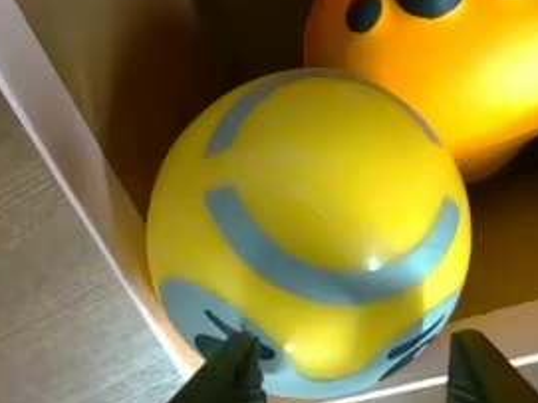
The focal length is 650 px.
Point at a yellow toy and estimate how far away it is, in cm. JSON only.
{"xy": [308, 213], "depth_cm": 9.9}
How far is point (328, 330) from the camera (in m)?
0.10
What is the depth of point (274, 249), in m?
0.10
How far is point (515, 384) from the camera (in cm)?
7.5
